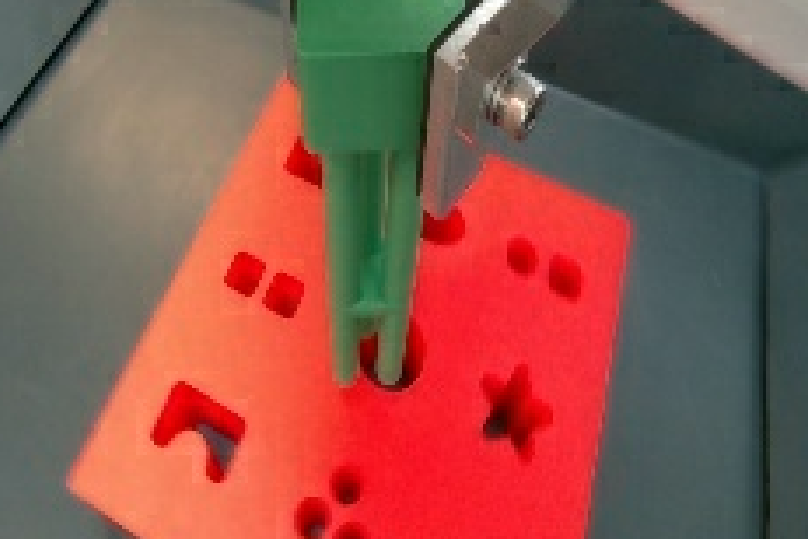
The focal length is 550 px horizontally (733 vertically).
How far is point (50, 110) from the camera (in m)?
0.415
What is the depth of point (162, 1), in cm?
46.6
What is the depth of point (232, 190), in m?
0.327
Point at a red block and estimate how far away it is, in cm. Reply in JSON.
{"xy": [435, 526], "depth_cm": 25.1}
